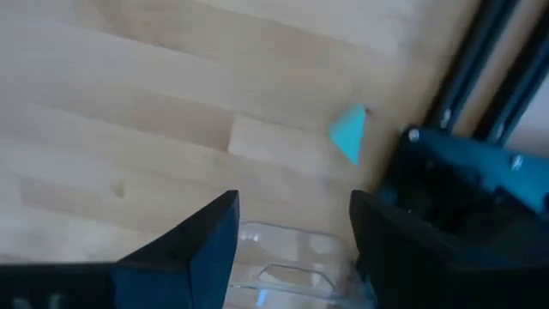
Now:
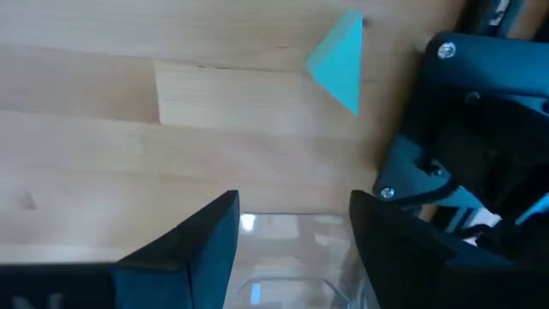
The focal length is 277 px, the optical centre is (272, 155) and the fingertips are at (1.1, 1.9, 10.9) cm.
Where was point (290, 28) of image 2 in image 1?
[322, 108]
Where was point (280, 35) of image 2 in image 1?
[315, 111]
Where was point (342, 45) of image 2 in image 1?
[352, 124]
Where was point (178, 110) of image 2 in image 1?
[242, 145]
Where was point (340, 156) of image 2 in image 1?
[342, 192]
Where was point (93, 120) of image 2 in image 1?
[183, 143]
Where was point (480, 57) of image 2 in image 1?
[435, 143]
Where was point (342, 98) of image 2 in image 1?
[349, 155]
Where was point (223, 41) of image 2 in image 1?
[279, 109]
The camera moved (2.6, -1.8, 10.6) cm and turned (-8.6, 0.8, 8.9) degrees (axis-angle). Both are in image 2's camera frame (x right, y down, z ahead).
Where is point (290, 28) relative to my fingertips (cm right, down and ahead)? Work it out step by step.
In image 1: (322, 108)
Lens distortion: small
With the camera's turn undone = (322, 108) rotated by (8.6, -0.8, -8.9) degrees = (308, 57)
Disparity in y = 57 − 28 = 29 px
Pixels from centre = 57 − 155 = -98 px
Depth = (focal length × move down − pixels from centre × move ahead) ÷ disparity = (277 × (-1.8) − (-98) × 10.6) ÷ 29 = (-498.6 − (-1038.8)) ÷ 29 = 540.2 ÷ 29 = 18.6 cm
Right of the camera = (x − centre x) × depth ÷ focal length = (290 − 272) × 18.6 ÷ 277 = 1.2 cm
Down from the camera = (y − centre y) × depth ÷ focal length = (28 − 155) × 18.6 ÷ 277 = -8.5 cm
Offset = (right, down, depth) − fingertips = (1.2, -8.5, 18.6) − (1.1, 1.9, 10.9) = (0.1, -10.4, 7.7) cm
Between the fingers? no
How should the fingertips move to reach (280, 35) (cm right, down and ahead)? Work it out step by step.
In image 1: (315, 111)
Lens distortion: small
With the camera's turn undone = (315, 111) rotated by (8.6, -0.8, -8.9) degrees = (302, 61)
Disparity in y = 61 − 35 = 26 px
Pixels from centre = 61 − 155 = -94 px
Depth = (focal length × move down − pixels from centre × move ahead) ÷ disparity = (277 × (-1.8) − (-94) × 10.6) ÷ 26 = (-498.6 − (-996.4)) ÷ 26 = 497.8 ÷ 26 = 19.1 cm
Right of the camera = (x − centre x) × depth ÷ focal length = (280 − 272) × 19.1 ÷ 277 = 0.6 cm
Down from the camera = (y − centre y) × depth ÷ focal length = (35 − 155) × 19.1 ÷ 277 = -8.3 cm
Offset = (right, down, depth) − fingertips = (0.6, -8.3, 19.1) − (1.1, 1.9, 10.9) = (-0.5, -10.2, 8.2) cm
Between the fingers? no
